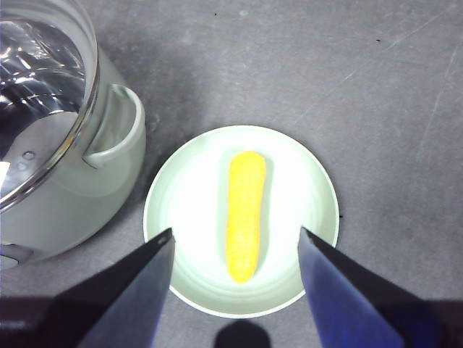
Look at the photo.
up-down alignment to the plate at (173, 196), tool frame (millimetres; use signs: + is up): -83
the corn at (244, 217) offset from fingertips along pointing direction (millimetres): 165
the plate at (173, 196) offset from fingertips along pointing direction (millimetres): 213
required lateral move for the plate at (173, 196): left
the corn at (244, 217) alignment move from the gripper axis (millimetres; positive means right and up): 8, -82
